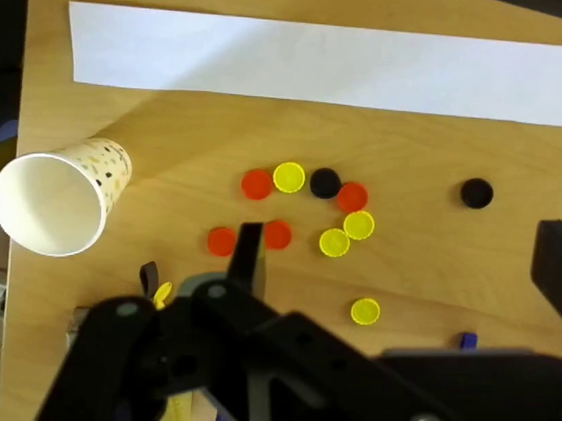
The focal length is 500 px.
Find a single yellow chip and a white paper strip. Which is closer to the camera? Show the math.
Single yellow chip: at (366, 310), depth ≈ 56.3 cm
White paper strip: at (401, 68), depth ≈ 47.7 cm
Comparison: 47.7 < 56.3
Closer: white paper strip
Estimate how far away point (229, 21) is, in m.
0.464
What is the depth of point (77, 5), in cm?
46.1
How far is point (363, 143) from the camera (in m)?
0.504
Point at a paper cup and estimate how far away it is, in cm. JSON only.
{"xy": [54, 201], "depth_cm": 45.4}
